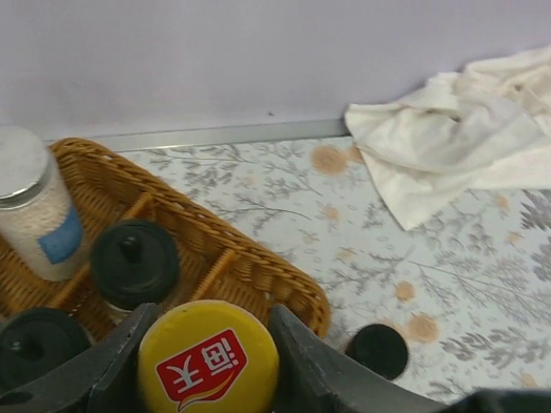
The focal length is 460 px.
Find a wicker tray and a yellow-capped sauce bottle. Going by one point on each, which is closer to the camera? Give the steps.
Wicker tray: at (116, 181), depth ≈ 42.4 cm
Yellow-capped sauce bottle: at (208, 354), depth ≈ 10.0 cm
Comparison: 10.0 < 42.4
Closer to the camera: yellow-capped sauce bottle
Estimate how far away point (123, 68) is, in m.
0.430
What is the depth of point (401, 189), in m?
0.482
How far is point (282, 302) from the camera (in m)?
0.420
